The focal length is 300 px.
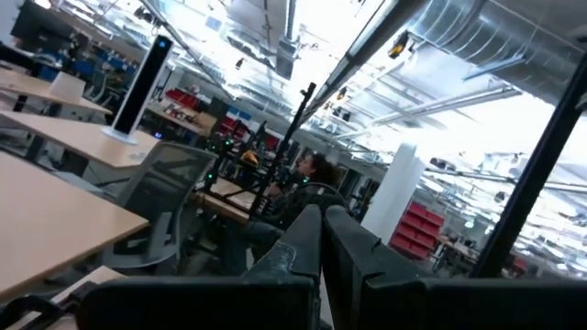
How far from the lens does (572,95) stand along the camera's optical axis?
1.901 ft

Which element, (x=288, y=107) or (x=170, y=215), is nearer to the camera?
(x=170, y=215)

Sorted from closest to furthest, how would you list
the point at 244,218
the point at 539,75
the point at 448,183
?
the point at 244,218 < the point at 539,75 < the point at 448,183

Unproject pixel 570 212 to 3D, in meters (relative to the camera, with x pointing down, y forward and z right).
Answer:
(0.673, 4.415, 4.120)

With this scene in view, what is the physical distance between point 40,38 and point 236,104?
258.4cm

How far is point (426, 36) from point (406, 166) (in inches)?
119.39

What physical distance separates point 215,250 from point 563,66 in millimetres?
3220

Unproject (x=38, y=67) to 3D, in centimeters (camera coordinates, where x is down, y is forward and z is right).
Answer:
(-110.4, 324.7, -283.0)

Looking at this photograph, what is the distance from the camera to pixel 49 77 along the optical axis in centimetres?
332.9

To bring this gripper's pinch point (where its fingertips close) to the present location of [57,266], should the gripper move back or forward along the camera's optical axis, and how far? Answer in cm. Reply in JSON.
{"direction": "forward", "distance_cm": 59.2}

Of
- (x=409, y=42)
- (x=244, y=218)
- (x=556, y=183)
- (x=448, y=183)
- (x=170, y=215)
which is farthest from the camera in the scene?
(x=448, y=183)

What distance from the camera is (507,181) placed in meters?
4.70

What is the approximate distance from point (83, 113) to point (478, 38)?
3.53m

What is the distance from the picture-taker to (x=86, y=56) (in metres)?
3.97

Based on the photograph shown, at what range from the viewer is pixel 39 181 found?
106.3cm

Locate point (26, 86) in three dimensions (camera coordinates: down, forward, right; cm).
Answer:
(-66.6, 242.5, -221.9)

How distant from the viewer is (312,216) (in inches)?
3.58

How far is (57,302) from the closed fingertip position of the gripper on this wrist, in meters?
0.67

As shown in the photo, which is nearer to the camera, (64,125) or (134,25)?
(64,125)

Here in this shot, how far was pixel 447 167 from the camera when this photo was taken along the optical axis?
16.885 ft

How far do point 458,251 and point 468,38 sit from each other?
404.4 centimetres

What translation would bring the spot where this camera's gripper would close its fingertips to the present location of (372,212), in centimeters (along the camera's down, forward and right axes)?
(75.0, 498.7, 131.6)

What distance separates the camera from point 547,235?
4.51 metres

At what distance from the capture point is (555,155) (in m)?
0.58

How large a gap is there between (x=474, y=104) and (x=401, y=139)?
5.735 feet

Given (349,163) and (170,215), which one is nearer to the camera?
(170,215)

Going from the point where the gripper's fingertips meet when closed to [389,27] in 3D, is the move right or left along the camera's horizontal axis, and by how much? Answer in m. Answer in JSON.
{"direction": "right", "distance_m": 0.600}
